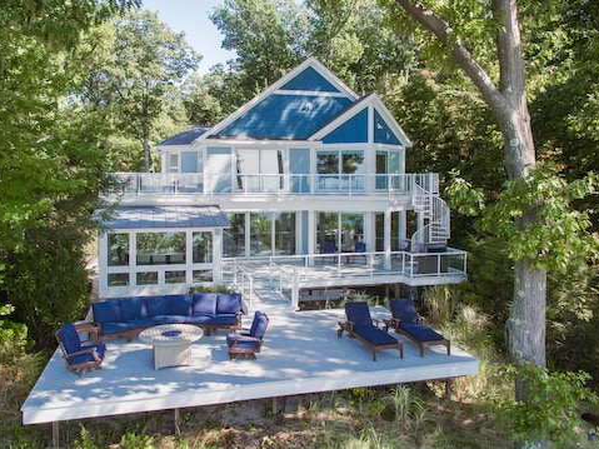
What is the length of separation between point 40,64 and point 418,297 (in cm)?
1324

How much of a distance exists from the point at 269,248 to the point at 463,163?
10571 mm

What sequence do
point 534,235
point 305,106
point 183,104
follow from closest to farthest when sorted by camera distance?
point 534,235, point 305,106, point 183,104

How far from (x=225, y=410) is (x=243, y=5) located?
3184 centimetres

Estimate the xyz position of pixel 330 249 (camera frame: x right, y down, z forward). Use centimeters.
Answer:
(121, 98, 1927)

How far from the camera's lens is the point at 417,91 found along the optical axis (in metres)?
26.3

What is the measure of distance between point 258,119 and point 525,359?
14223 millimetres

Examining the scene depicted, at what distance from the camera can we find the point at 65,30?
7.10m

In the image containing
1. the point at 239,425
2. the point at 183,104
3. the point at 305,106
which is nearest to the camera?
the point at 239,425

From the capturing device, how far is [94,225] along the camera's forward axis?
455 inches

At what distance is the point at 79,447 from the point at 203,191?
11.3m

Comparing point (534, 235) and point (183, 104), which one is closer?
point (534, 235)

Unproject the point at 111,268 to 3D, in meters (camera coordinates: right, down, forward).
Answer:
(-5.64, 1.31, 14.43)

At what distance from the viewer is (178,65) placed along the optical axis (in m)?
32.9

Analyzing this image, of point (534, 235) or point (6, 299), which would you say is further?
point (6, 299)

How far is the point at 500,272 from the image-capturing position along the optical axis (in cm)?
1512

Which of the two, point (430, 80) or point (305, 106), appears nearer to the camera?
point (305, 106)

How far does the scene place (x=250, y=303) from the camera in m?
13.8

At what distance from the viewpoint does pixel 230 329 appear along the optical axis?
38.1 ft

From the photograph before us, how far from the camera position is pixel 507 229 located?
24.4 feet

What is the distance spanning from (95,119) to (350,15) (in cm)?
2680

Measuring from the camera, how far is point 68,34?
7170mm

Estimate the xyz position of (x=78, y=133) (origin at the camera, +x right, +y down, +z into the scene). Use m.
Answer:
(-4.81, -1.98, 10.40)
